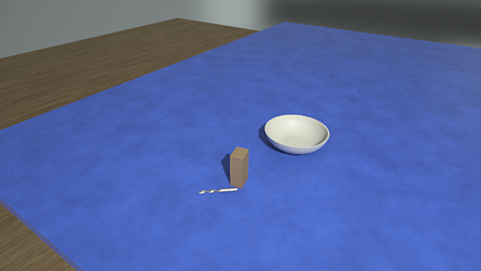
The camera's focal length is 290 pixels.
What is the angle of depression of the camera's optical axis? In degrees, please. 32°
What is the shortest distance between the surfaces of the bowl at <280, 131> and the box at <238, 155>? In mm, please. 88 mm
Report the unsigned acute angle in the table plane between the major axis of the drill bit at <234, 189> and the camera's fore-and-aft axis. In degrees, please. 83°
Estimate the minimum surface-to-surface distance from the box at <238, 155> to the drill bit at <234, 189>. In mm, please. 5 mm
